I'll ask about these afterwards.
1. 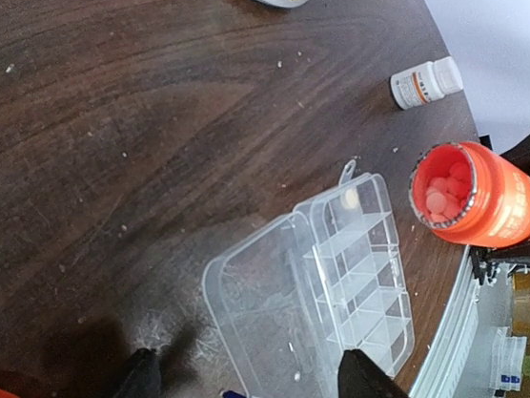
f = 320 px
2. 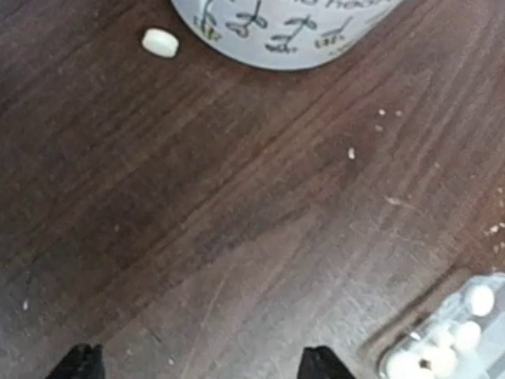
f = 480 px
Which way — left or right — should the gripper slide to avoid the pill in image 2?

Right

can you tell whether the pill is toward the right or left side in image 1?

Right

